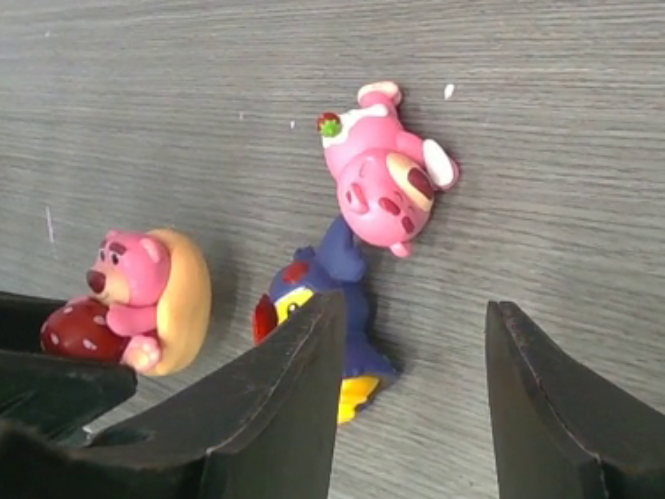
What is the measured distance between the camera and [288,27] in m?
0.31

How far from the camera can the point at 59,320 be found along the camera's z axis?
0.29m

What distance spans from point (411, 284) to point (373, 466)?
7.0 cm

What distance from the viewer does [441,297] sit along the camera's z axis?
0.25m

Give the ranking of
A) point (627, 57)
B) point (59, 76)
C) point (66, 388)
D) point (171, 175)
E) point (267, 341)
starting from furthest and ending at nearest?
1. point (59, 76)
2. point (171, 175)
3. point (66, 388)
4. point (627, 57)
5. point (267, 341)

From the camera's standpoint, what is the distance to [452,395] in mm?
240

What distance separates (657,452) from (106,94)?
39.2cm

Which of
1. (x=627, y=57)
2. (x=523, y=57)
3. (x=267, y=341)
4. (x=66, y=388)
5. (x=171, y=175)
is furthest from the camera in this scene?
(x=171, y=175)

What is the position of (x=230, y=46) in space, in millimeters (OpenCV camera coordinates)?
(-48, -98, 339)

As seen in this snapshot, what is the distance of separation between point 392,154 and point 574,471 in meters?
0.18

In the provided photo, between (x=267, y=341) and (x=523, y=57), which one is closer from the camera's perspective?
(x=267, y=341)

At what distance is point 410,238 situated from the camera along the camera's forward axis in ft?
0.79

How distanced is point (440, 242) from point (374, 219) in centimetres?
3.2

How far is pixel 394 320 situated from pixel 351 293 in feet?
0.07

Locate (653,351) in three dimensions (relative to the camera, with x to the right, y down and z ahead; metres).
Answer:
(0.095, 0.031, 0.196)

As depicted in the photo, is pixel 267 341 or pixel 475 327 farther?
pixel 475 327

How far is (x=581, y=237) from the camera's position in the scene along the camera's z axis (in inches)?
8.42

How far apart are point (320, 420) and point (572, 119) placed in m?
0.15

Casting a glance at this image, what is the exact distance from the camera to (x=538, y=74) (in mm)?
228

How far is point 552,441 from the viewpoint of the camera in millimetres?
73

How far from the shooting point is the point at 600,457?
63 millimetres

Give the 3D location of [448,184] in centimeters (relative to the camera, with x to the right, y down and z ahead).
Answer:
(4.2, -2.3, 24.2)

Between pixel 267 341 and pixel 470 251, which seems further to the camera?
pixel 470 251
